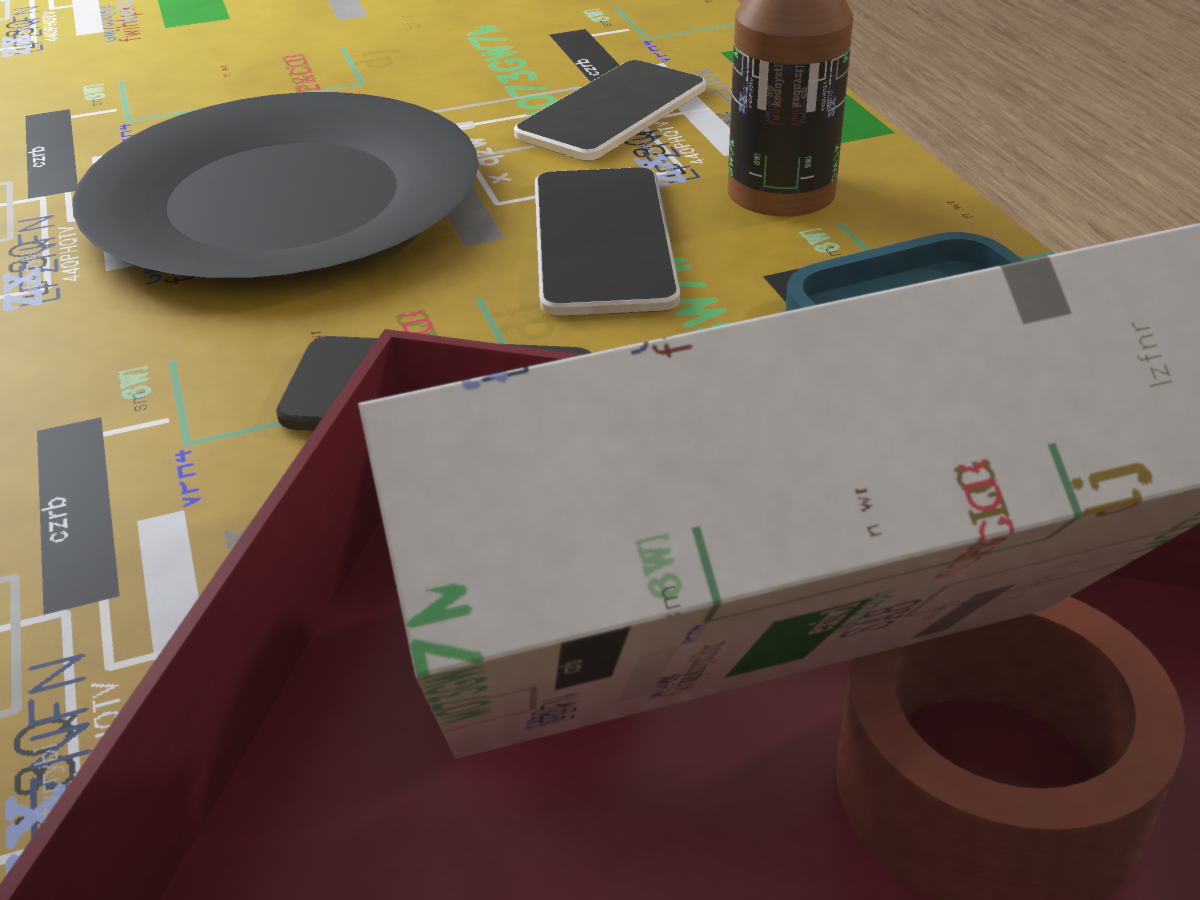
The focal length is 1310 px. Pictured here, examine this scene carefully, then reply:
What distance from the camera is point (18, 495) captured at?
59.5cm

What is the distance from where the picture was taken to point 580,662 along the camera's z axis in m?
0.305

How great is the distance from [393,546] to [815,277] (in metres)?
0.464

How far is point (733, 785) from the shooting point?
0.459m

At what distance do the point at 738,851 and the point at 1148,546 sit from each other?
16.8 centimetres

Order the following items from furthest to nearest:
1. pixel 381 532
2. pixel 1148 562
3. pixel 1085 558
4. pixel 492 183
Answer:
pixel 492 183
pixel 381 532
pixel 1148 562
pixel 1085 558

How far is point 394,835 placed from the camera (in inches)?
17.55

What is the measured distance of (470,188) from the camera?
78.1cm

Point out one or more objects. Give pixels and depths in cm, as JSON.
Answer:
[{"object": "plate", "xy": [275, 184], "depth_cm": 81.8}]

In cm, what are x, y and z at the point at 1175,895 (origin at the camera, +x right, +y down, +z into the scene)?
(18.5, 14.3, 42.2)

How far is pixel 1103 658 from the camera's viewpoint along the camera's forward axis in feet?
1.444

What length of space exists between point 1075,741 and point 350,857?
10.10 inches

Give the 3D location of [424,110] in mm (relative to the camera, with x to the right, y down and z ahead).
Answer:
(-116, -224, 868)

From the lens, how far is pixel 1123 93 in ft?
8.582

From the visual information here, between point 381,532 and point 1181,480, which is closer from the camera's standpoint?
point 1181,480

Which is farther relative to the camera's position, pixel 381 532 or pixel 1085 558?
pixel 381 532

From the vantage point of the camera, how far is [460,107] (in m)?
0.911

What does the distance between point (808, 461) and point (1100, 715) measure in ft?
0.727
